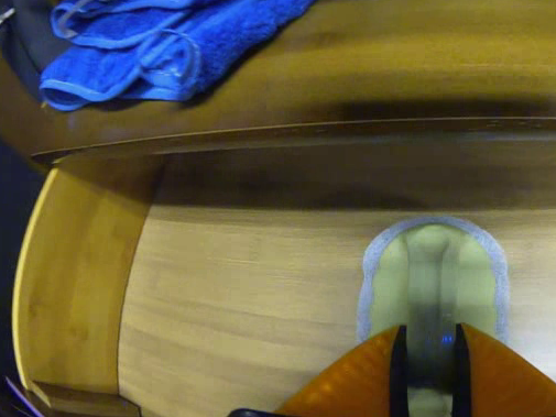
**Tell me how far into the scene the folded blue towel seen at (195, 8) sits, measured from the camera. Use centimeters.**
14.4 centimeters.

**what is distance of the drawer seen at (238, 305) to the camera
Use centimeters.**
23.7 centimeters.

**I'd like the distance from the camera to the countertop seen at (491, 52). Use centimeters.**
10.5 centimeters.

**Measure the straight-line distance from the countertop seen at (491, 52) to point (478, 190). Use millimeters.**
116 millimeters.

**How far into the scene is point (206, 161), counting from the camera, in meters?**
0.311 meters.

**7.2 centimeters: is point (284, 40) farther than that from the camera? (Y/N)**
Y.

